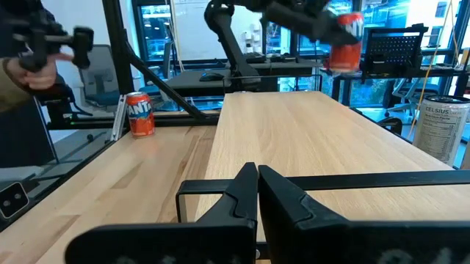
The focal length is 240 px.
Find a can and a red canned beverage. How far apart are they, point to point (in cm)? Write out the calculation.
Can: pixel (444, 108), depth ≈ 34.2 cm
Red canned beverage: pixel (139, 111), depth ≈ 67.3 cm
Difference across the image ≈ 58.2 cm
Depth difference = 67.3 − 34.2 = 33.1 cm
Distance = √(difference across the image² + depth difference²) = √(58.2² + 33.1²) = 67.0 cm
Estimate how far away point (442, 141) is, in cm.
35.5
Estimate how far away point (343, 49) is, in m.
0.52
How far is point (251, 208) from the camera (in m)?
0.06
